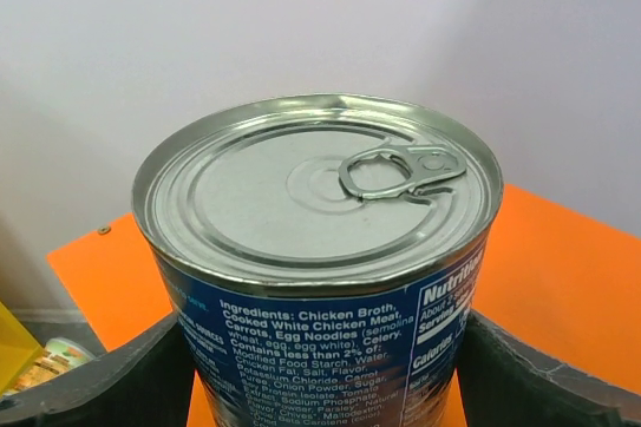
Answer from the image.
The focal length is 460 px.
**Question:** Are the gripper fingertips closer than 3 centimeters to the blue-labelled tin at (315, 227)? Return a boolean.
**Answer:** False

